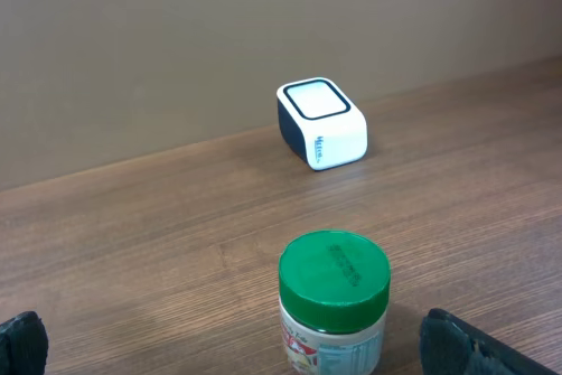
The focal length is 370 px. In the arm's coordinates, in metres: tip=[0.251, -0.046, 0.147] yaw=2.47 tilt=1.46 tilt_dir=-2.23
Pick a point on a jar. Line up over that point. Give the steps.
Jar: pixel (335, 269)
Spot straight below the gripper: below the picture
Gap right in the picture: about 0.049 m
Gap up in the picture: about 0.095 m
Picture right, in the arm's axes = (cos(yaw), sin(yaw)) = (cos(2.47), sin(2.47)) = (-0.783, 0.622)
Picture up, in the arm's axes = (-sin(yaw), cos(yaw)) = (-0.622, -0.783)
Move = gap right * picture right + gap up * picture up = 0.049 * (-0.783, 0.622) + 0.095 * (-0.622, -0.783) = (-0.097, -0.044) m
Goal = tip + move = (0.251, -0.046) + (-0.097, -0.044) = (0.154, -0.090) m
Distance to move = sqrt((-0.097)^2 + (-0.044)^2) = 0.107 m
Lined up to begin with (within 0.02 m)? 0.107 >= 0.02, so no
